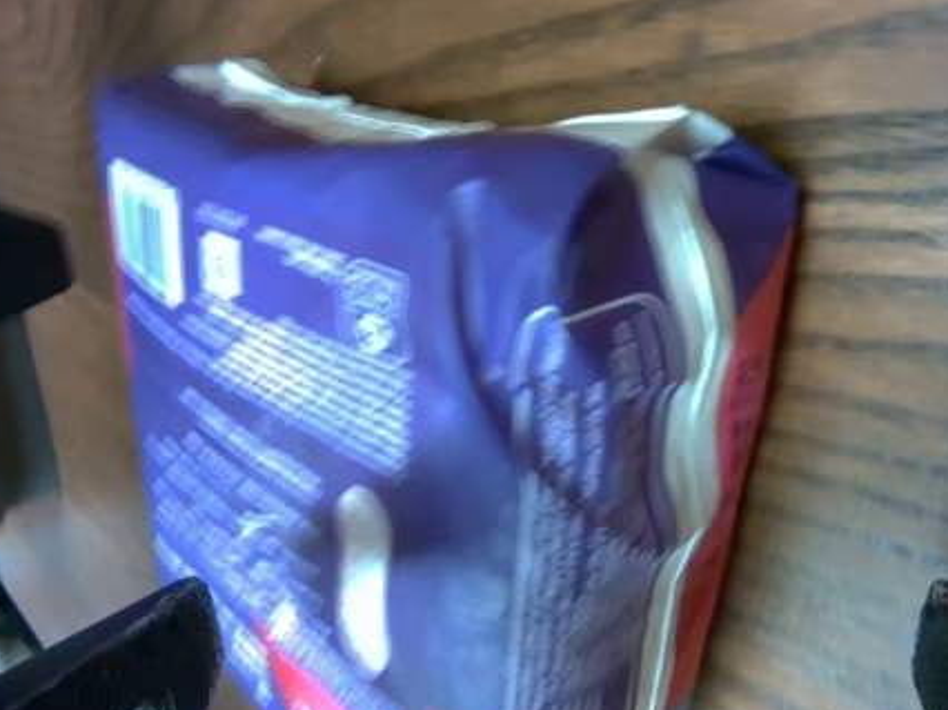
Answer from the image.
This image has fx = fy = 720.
Check: the packet at <448, 306> lies to the left of the end effector? Write 1 for yes and 0 for no.
1
How much reach is still needed along the approach axis to get level with the packet at <448, 306>, in millimeters?
The packet at <448, 306> is 6 millimeters ahead.
